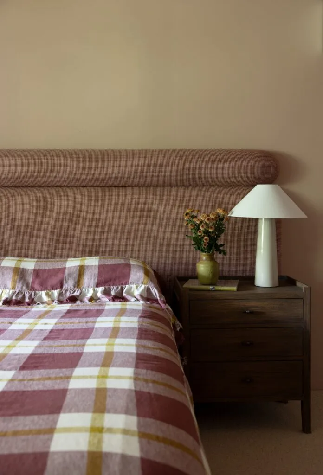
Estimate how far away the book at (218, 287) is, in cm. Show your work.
Opposite edges: (183, 284), (238, 285)
True size ≈ 26.2 cm
Apparent size = √((238 − 183)² + (285 − 284)²) = 55 px
Focal length ≈ 460 px
Distance from the camera = focal length × true size ÷ apparent size = 460 × 26.2 ÷ 55 = 219.1 cm
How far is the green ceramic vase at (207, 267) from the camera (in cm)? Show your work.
Opposite edges: (207, 253), (207, 285)
True size ≈ 15.9 cm
Apparent size = 285 − 253 = 32 px
Distance from the camera = focal length × true size ÷ apparent size = 460 × 15.9 ÷ 32 = 228.6 cm
